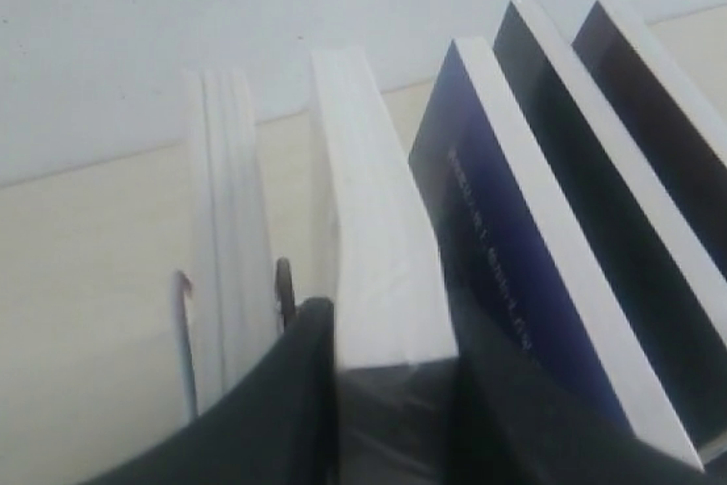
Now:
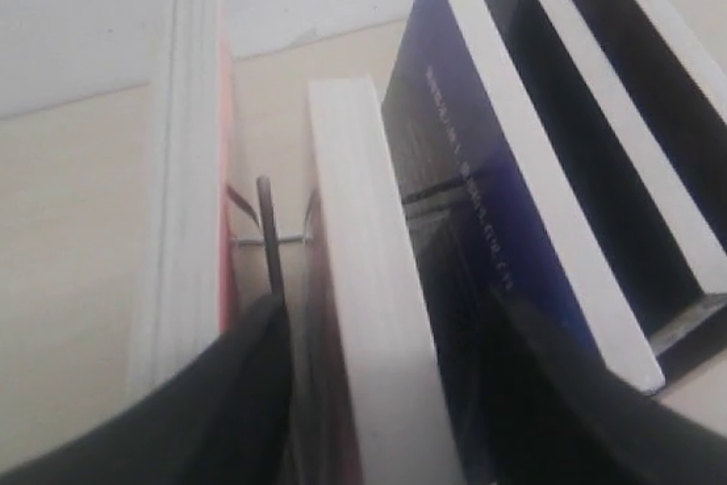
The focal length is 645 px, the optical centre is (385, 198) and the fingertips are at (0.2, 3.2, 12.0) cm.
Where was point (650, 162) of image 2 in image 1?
[682, 243]
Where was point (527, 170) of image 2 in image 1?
[554, 248]
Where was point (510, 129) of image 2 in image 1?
[536, 207]
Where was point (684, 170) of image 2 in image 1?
[720, 256]
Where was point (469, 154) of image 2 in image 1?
[495, 237]
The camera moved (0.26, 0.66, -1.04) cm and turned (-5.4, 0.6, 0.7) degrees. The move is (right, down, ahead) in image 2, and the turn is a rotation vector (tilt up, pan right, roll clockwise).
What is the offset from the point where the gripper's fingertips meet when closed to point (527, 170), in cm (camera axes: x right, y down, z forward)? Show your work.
Same point in image 1: (554, 248)
Lens distortion: small
Corrected for the turn = (554, 248) rotated by (5.4, -0.6, -0.7) degrees = (547, 185)
Disparity in x = 547 − 527 = 20 px
Pixels from centre = 547 − 385 = 162 px
Depth = (focal length × move right − pixels from centre × move ahead) ÷ disparity = (645 × 0.26 − 162 × (-1.04)) ÷ 20 = (167.7 − (-168.48)) ÷ 20 = 336.18 ÷ 20 = 16.8 cm
Right of the camera = (x − centre x) × depth ÷ focal length = (527 − 385) × 16.8 ÷ 645 = 3.7 cm
Down from the camera = (y − centre y) × depth ÷ focal length = (170 − 198) × 16.8 ÷ 645 = -0.7 cm
Offset = (right, down, depth) − fingertips = (3.7, -0.7, 16.8) − (0.2, 3.2, 12.0) = (3.5, -3.9, 4.8) cm
Between the fingers? no
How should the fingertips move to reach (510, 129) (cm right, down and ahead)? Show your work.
Same point in image 1: (536, 207)
Lens distortion: small
Corrected for the turn = (536, 207) rotated by (5.4, -0.6, -0.7) degrees = (529, 144)
Disparity in x = 529 − 510 = 19 px
Pixels from centre = 529 − 385 = 144 px
Depth = (focal length × move right − pixels from centre × move ahead) ÷ disparity = (645 × 0.26 − 144 × (-1.04)) ÷ 19 = (167.7 − (-149.76)) ÷ 19 = 317.46 ÷ 19 = 16.7 cm
Right of the camera = (x − centre x) × depth ÷ focal length = (510 − 385) × 16.7 ÷ 645 = 3.2 cm
Down from the camera = (y − centre y) × depth ÷ focal length = (129 − 198) × 16.7 ÷ 645 = -1.8 cm
Offset = (right, down, depth) − fingertips = (3.2, -1.8, 16.7) − (0.2, 3.2, 12.0) = (3.0, -5.0, 4.7) cm
Between the fingers? no
